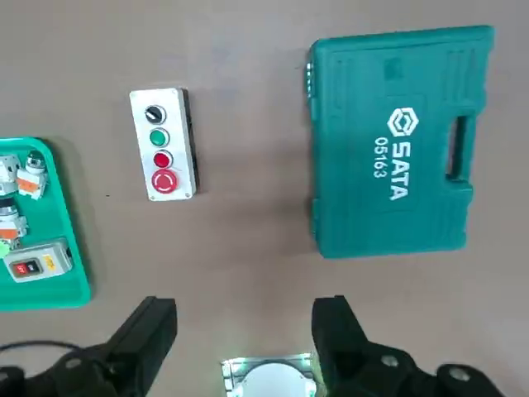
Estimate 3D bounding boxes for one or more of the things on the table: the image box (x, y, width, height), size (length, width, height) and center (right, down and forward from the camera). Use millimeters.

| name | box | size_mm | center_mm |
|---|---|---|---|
| green plastic tool case | [306, 26, 187, 232] | [335, 255, 74] | [202, -79, 519] |

